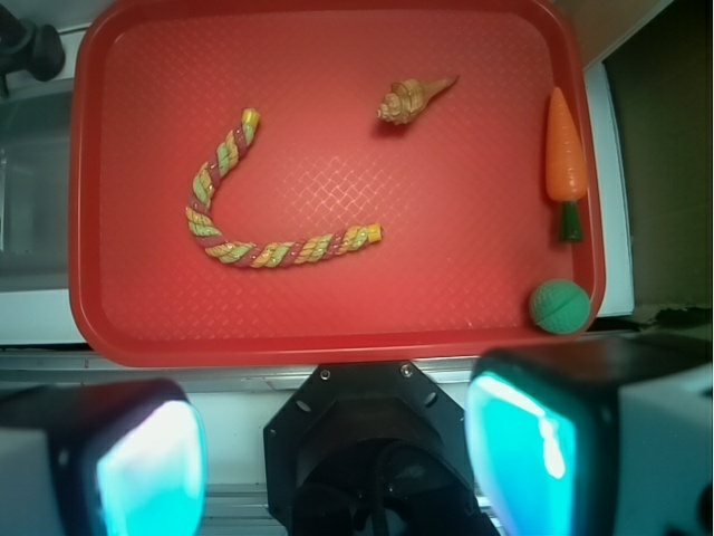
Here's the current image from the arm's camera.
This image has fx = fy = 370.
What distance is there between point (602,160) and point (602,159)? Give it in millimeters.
1 mm
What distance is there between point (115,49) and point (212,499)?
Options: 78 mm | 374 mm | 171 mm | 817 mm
374 mm
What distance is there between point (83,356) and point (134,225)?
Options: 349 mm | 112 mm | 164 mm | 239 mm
112 mm
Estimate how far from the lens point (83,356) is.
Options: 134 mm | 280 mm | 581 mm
280 mm
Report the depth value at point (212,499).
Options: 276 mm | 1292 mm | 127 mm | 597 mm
276 mm
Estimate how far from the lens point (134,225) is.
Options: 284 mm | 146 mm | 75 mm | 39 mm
284 mm
